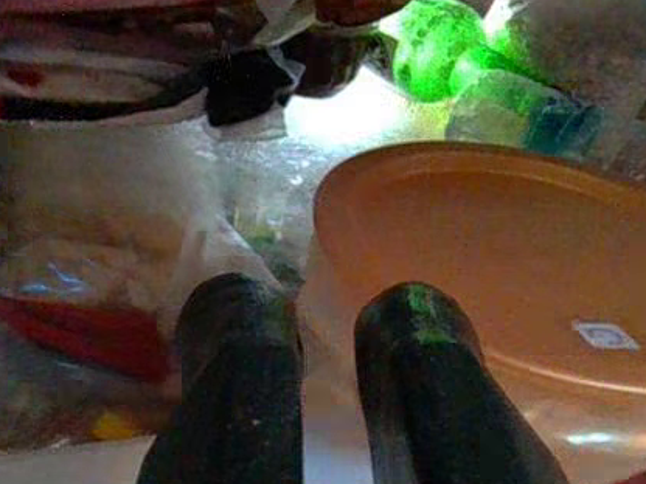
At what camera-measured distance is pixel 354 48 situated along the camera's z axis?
0.415 meters

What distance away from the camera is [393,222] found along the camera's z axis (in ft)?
0.694

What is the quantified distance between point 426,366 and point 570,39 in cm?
38.5

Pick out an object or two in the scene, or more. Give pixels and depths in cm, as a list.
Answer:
- orange-lidded tub [547, 273]: 19.9 cm

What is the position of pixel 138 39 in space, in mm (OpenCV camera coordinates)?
(-96, -106, 327)

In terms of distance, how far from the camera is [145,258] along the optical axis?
0.405 m

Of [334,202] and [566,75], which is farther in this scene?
[566,75]

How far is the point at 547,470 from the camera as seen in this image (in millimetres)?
62

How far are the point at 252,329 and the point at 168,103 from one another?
11.18 inches

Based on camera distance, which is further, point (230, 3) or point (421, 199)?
point (230, 3)

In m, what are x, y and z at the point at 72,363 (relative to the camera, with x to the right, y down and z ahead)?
(-0.156, 0.076, 0.376)

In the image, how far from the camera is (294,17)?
338mm

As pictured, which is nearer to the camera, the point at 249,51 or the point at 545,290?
the point at 545,290

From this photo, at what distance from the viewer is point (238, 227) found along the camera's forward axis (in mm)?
440

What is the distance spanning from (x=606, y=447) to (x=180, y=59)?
277 mm

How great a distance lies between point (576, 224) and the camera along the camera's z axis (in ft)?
0.789

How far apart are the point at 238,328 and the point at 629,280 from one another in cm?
16.6

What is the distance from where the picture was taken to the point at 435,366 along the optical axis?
2.90 inches
